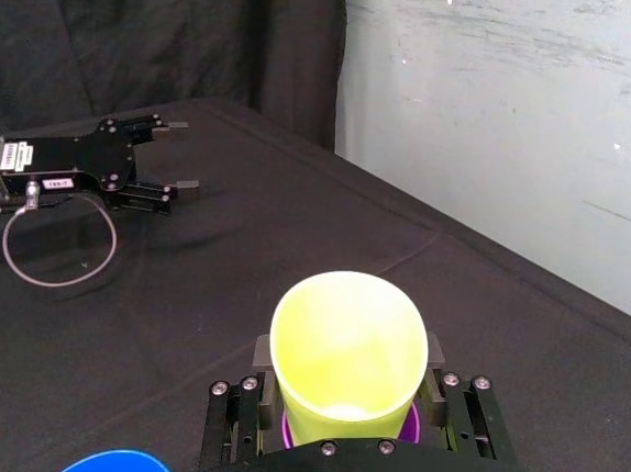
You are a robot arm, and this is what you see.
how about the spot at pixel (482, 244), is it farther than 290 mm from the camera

yes

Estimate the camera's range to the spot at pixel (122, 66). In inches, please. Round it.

The depth is 29 in.

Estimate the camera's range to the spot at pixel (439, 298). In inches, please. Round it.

Maybe 15 in.

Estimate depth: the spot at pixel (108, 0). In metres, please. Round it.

Roughly 0.67 m.

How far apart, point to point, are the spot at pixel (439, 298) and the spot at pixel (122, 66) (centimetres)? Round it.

About 65 cm, straight-line.

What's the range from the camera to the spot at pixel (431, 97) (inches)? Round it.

Depth: 31 in.

